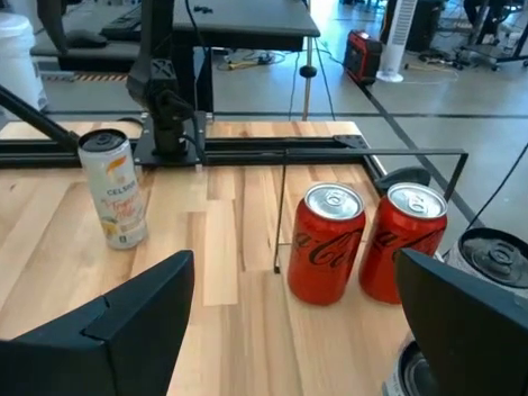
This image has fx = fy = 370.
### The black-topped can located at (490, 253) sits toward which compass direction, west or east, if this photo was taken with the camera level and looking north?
east

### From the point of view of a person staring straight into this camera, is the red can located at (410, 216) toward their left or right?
left

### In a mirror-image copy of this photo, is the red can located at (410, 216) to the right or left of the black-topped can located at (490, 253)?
right

